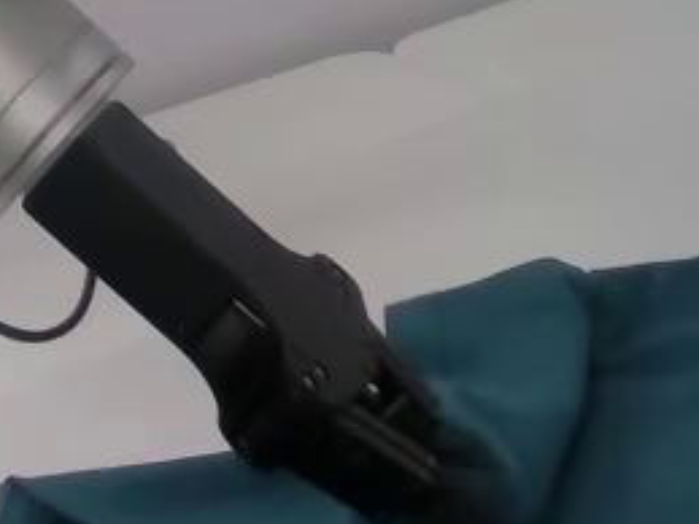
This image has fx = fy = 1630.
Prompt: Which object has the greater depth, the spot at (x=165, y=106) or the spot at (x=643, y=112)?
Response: The spot at (x=165, y=106).

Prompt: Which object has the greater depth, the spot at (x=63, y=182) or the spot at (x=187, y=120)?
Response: The spot at (x=187, y=120).

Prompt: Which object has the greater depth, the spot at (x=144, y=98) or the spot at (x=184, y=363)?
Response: The spot at (x=144, y=98).

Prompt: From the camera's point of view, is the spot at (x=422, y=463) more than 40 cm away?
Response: Yes.

